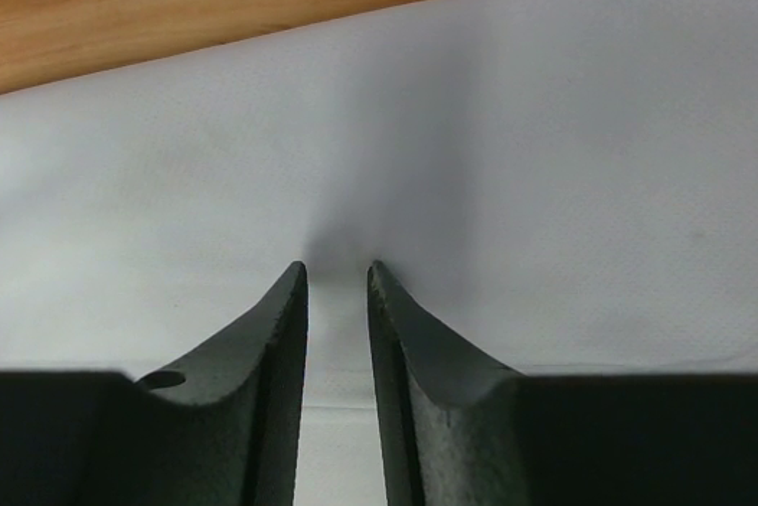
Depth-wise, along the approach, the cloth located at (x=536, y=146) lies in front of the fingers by 1.4cm.
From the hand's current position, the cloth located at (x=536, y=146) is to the right.
